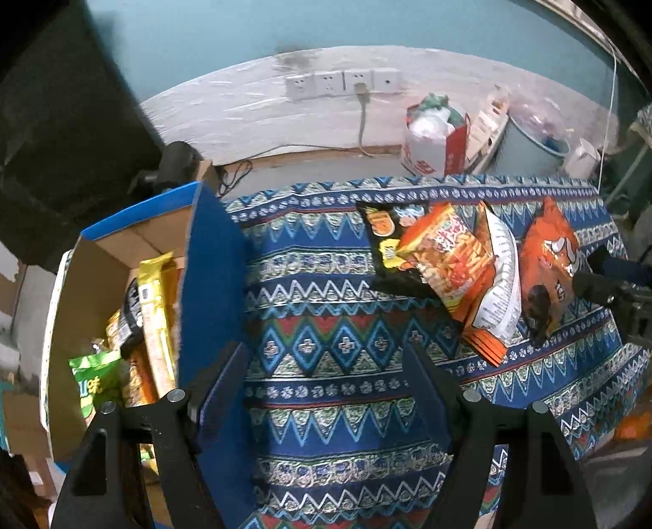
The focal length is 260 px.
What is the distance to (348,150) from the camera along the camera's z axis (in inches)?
34.03

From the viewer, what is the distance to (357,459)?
180mm

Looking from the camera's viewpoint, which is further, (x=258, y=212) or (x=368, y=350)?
(x=258, y=212)

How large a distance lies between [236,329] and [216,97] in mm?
767

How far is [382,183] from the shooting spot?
0.303 metres

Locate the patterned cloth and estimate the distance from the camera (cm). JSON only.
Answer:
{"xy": [324, 412], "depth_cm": 20.0}

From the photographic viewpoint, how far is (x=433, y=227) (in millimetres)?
219

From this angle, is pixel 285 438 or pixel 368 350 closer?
pixel 285 438

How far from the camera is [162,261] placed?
0.215 m

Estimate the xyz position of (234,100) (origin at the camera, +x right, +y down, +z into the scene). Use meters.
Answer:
(-0.286, -0.524, 0.657)

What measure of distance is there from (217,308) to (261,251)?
10.3cm

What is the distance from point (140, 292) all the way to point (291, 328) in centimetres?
15.4

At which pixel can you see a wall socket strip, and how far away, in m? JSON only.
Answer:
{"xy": [341, 83], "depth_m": 0.629}

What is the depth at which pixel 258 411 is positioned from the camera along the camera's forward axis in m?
0.207

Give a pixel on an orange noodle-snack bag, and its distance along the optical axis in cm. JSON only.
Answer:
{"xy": [451, 253], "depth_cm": 20.6}

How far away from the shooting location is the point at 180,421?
5.8 centimetres

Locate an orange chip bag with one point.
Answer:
[548, 261]

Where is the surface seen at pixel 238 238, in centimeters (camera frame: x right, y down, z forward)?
(-9.5, -2.8, 26.9)

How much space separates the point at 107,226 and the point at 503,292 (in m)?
0.438

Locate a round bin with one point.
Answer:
(534, 148)

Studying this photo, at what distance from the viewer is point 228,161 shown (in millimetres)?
891

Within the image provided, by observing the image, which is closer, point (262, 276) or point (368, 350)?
point (368, 350)
